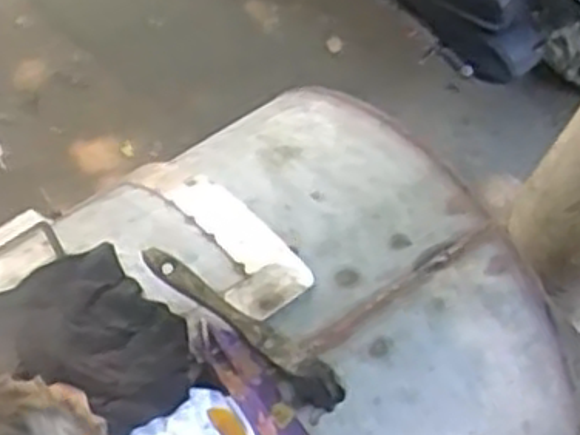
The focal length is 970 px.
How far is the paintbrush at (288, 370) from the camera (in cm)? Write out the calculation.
Opposite edges: (153, 248), (332, 411)
Actual size across the line of sight ~ 18.0 cm
Size in the image = sqrt((332 - 153)**2 + (411 - 248)**2) = 242 px
Distance from the camera = focal length * actual size / size in the image = 970 * 18.0 / 242 = 72.1 cm
